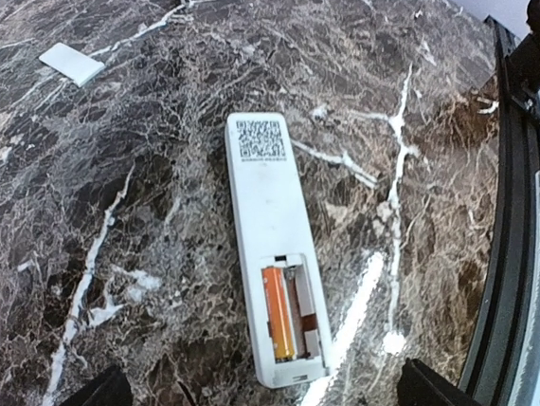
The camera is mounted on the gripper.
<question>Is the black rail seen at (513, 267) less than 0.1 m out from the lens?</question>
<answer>No.</answer>
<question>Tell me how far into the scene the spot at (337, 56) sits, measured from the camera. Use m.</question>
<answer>0.265</answer>
